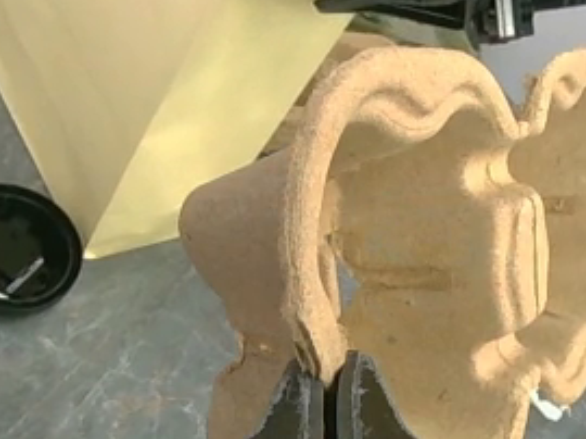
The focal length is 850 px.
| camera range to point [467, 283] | 20.5 centimetres. |
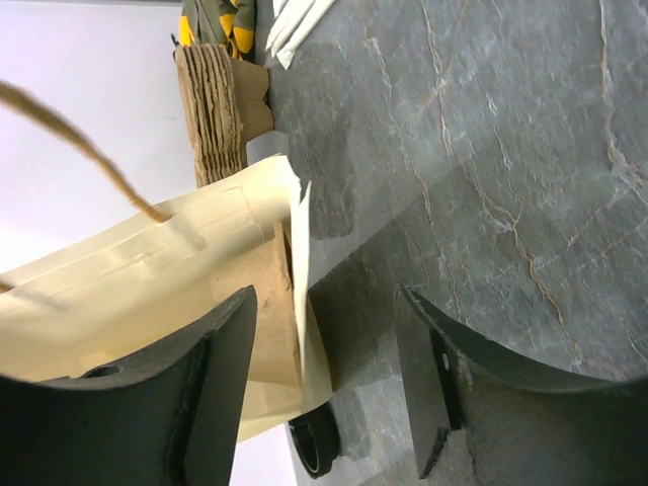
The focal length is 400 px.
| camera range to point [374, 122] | 23.0 centimetres. |
